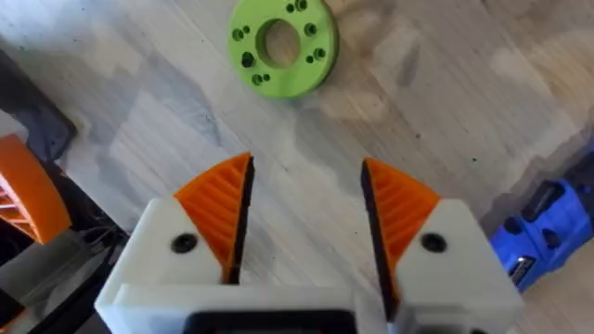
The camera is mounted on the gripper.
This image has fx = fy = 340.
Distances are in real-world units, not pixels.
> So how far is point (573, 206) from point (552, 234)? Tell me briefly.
About 2.5 cm apart.
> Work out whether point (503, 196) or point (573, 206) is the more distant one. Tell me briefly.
I'd go with point (503, 196).
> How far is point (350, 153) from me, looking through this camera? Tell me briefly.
That's 30.9 cm.
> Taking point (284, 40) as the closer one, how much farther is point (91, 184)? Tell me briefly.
13.0 cm behind.
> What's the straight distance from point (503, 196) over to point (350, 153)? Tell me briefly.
Roughly 13.4 cm in a straight line.
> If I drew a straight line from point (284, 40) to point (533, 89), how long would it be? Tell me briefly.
19.4 cm
